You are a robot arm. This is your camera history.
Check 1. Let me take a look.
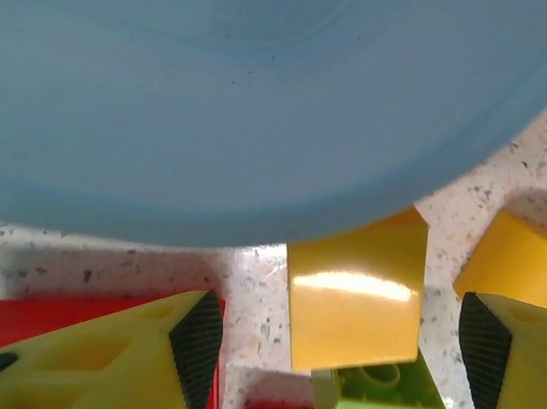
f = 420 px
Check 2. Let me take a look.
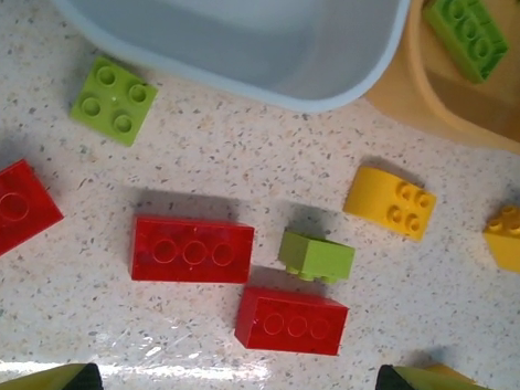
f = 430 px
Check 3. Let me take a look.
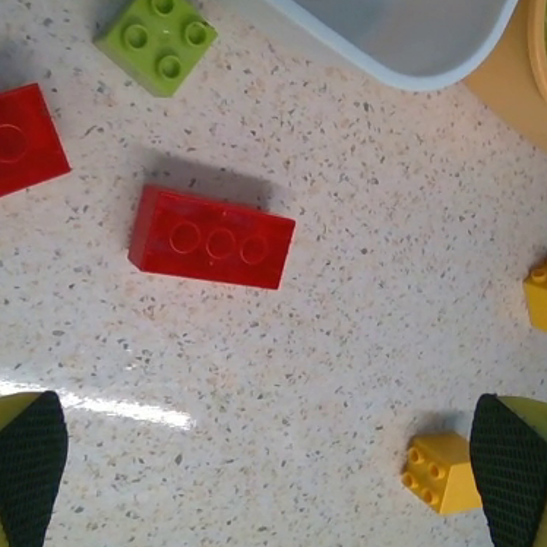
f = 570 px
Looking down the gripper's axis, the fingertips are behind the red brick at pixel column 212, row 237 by 0.133 m.
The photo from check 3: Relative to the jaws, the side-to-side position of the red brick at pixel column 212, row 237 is 0.023 m left.
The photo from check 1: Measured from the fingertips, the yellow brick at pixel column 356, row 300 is 0.005 m away.
